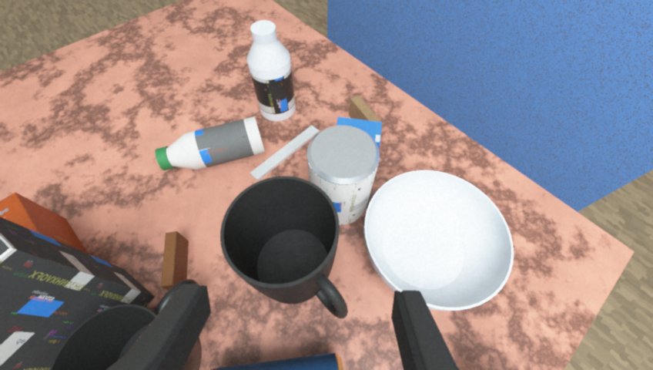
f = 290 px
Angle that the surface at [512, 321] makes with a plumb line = 90°
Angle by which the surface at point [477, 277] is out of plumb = 39°
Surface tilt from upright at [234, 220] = 1°
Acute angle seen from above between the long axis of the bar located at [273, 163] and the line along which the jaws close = 48°
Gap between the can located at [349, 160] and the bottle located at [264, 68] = 0.126 metres
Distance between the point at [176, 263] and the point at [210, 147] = 0.146 metres
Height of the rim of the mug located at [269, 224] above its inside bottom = 0.113 metres
